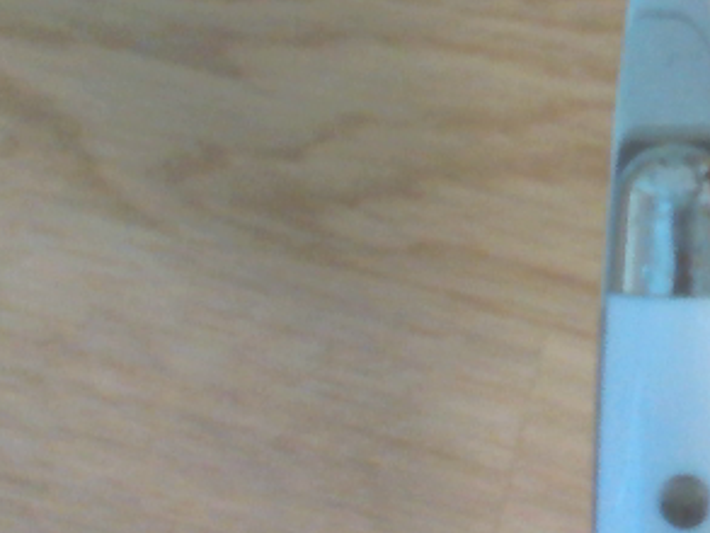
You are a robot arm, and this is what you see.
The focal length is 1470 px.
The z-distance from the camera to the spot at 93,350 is 21.1 centimeters.
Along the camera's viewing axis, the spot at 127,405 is 21.1 centimeters out.
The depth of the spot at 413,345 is 20.8 centimeters.
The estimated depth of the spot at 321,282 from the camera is 20.8 centimeters.
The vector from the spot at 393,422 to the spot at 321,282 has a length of 2.2 centimeters.
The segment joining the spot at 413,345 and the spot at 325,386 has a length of 1.4 centimeters.
